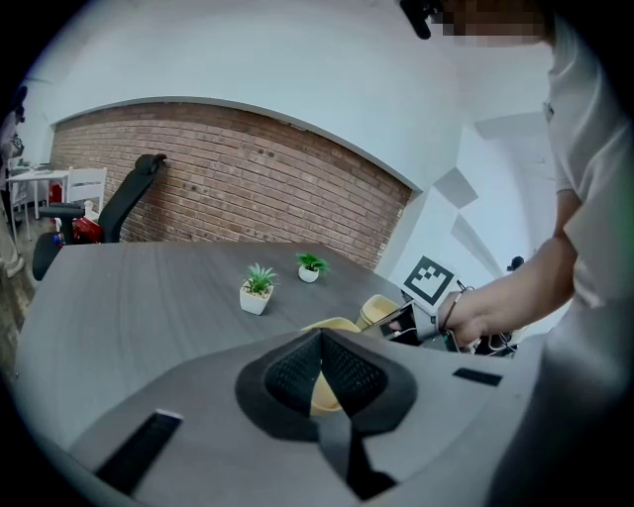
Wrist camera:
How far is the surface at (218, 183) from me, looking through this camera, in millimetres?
837 mm
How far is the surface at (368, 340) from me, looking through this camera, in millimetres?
85 mm
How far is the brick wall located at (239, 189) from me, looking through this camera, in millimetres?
876 mm
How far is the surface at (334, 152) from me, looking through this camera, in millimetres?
883 mm
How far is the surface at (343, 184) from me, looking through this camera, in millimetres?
968 mm
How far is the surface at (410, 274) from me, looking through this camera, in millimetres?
188 mm
